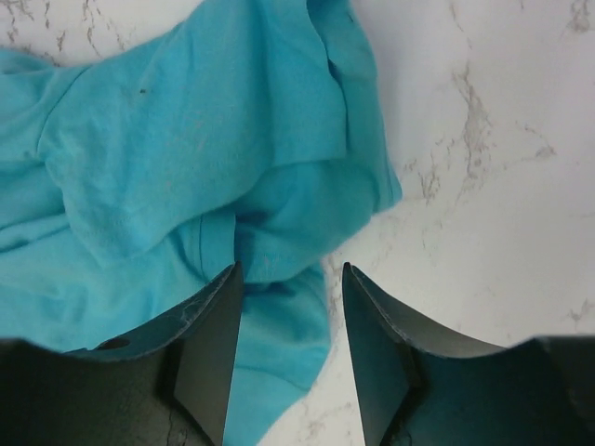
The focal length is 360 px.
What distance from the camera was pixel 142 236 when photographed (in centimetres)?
18.1

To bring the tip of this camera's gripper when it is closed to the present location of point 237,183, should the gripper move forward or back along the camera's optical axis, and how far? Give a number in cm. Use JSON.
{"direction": "forward", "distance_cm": 2.1}

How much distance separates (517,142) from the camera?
0.220 m

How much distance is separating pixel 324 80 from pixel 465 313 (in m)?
0.181

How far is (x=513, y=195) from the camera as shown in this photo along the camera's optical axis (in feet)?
0.747

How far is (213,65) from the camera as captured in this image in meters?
0.172

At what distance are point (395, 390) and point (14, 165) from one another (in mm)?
220

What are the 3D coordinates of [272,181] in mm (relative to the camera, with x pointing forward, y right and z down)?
(200, -13, -23)

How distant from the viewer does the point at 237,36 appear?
166 millimetres

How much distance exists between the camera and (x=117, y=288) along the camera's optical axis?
8.79 inches

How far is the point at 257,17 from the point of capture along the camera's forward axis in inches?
6.56

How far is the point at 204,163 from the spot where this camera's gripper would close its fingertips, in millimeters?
66

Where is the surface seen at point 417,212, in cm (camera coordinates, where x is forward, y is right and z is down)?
(22.7, 7.6, -0.7)

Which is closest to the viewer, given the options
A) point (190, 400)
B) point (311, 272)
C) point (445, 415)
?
point (445, 415)

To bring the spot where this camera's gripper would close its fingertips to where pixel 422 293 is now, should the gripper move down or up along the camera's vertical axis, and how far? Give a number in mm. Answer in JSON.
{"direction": "down", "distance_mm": 25}

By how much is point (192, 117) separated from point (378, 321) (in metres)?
0.135

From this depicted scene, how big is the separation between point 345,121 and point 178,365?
14.0 centimetres

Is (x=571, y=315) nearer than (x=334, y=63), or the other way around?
(x=334, y=63)

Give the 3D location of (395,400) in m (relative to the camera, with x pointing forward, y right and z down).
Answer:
(0.071, 0.020, 0.035)

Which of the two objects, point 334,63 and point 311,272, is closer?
point 334,63

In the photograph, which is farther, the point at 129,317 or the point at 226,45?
the point at 129,317

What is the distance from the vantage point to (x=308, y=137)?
0.604 feet

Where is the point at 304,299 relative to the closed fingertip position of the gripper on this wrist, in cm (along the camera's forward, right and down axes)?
(6.9, 0.7, 2.5)

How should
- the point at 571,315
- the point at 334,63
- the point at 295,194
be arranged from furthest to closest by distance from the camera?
1. the point at 571,315
2. the point at 295,194
3. the point at 334,63

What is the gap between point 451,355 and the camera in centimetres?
6.3

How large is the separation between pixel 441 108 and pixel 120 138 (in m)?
0.178

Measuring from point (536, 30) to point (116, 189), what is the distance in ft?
0.811
